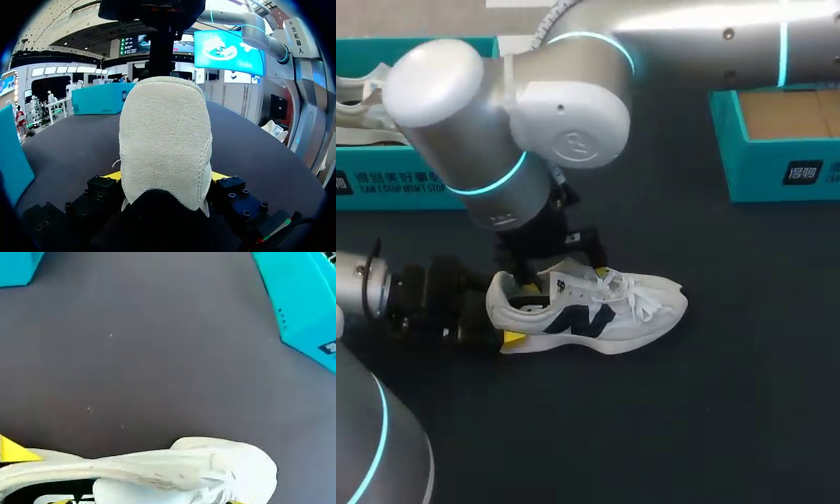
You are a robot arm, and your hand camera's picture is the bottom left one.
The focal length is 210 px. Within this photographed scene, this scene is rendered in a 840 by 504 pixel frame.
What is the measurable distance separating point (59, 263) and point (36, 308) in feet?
0.269

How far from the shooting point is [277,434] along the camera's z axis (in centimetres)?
28.5

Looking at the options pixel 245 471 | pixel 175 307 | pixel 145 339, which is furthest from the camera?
pixel 175 307

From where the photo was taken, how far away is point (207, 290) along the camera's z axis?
1.015ft

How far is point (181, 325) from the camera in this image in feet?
0.869

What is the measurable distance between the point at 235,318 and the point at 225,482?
0.257m

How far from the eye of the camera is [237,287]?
347 millimetres

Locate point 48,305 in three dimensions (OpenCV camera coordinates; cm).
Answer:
(-13.3, -9.3, 20.7)

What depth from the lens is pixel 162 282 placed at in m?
0.278

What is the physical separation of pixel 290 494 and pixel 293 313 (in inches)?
12.55

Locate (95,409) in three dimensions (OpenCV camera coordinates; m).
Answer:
(-0.070, 0.029, 0.194)

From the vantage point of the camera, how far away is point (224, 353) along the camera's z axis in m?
0.280

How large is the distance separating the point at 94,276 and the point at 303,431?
41.3 cm

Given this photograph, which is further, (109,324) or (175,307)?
(175,307)

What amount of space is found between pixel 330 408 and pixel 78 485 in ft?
1.750

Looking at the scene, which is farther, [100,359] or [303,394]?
[303,394]

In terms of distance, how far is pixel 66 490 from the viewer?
12.9cm

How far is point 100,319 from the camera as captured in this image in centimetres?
22.5

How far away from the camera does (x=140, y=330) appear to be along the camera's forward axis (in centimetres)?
24.0

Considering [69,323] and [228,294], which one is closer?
[69,323]

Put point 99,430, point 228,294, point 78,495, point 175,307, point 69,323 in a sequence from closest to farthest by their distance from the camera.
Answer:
1. point 78,495
2. point 99,430
3. point 69,323
4. point 175,307
5. point 228,294

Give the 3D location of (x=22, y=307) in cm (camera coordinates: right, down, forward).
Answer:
(-16.3, -9.4, 19.4)

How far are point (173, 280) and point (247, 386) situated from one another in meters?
0.184
